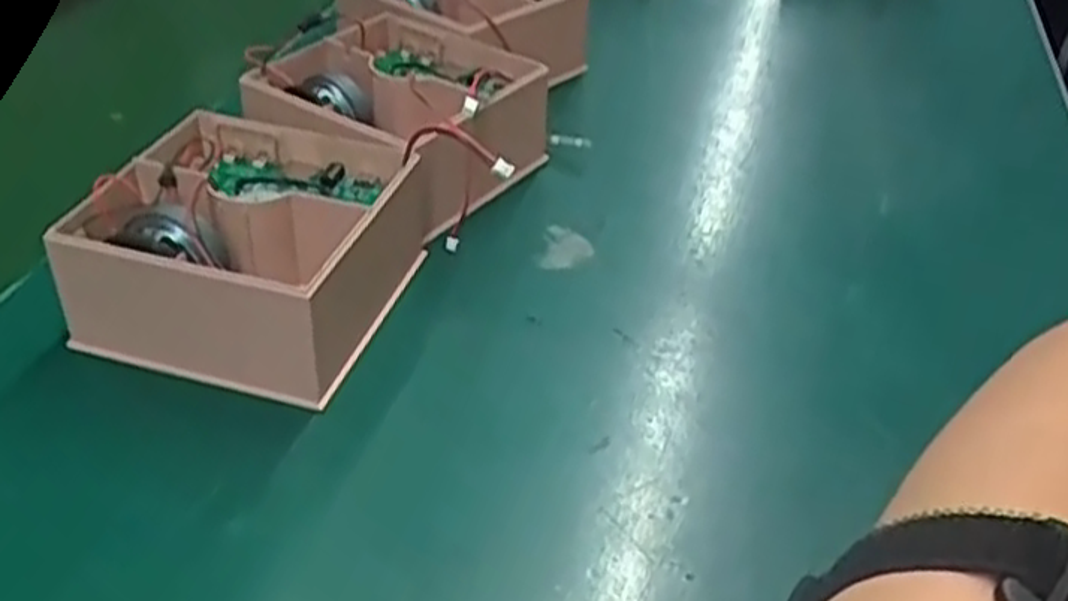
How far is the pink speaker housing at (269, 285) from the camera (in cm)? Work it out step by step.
Opposite edges: (62, 215), (398, 298)
True size ≈ 13.3 cm
Size in the image = sqrt((398 - 62)^2 + (298 - 215)^2) = 346 px
Focal length ≈ 1040 px
Distance = focal length * true size / size in the image = 1040 * 13.3 / 346 = 40.0 cm
